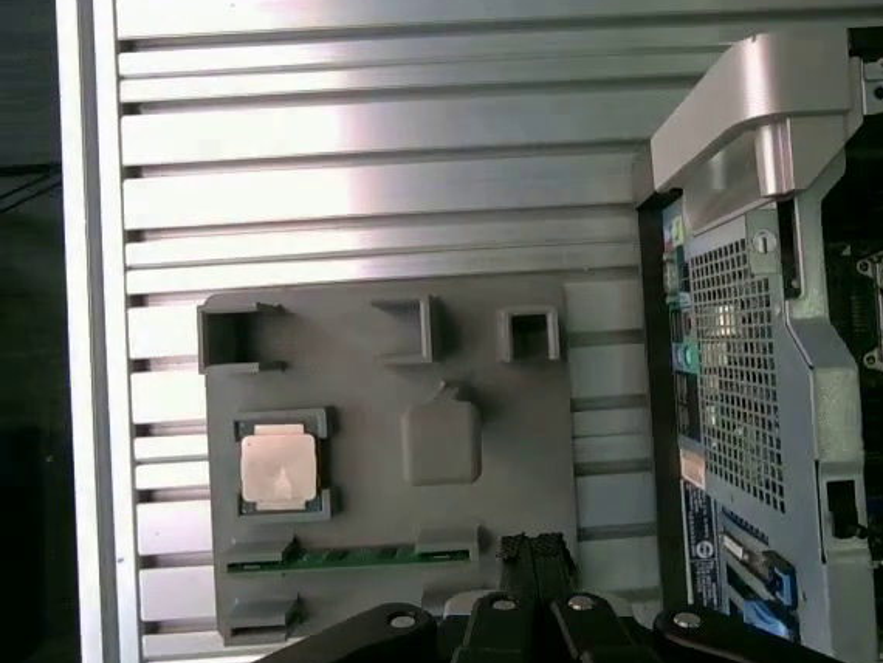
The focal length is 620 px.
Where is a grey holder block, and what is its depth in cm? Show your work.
Pixel: (529, 336)
Edge pixels: (498, 333), (558, 333)
Apparent size = 558 − 498 = 60 px
Physical size ≈ 3.3 cm
Depth = focal length × physical size / apparent size = 620 × 3.3 / 60 = 34.1 cm
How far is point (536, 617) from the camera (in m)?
0.111
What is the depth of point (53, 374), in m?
1.194
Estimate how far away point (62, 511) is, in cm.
118.0
